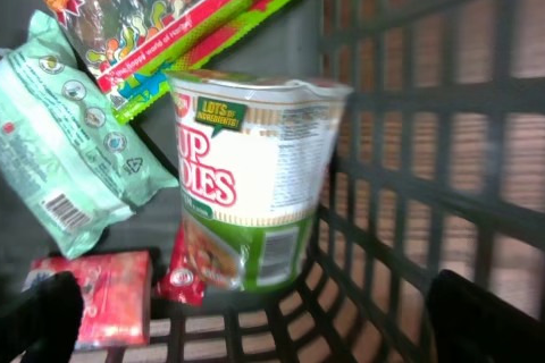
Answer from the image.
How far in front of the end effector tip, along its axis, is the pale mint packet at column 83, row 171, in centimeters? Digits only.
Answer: 11.7
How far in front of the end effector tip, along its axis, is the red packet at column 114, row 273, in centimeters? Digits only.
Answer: 10.0
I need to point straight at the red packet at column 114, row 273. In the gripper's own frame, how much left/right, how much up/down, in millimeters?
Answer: 87 to the left, 89 down
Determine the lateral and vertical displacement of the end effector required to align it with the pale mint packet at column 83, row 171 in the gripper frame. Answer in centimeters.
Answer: 10.1 to the left, 2.8 down
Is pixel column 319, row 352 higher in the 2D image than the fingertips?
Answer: no
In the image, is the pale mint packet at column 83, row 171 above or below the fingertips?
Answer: above
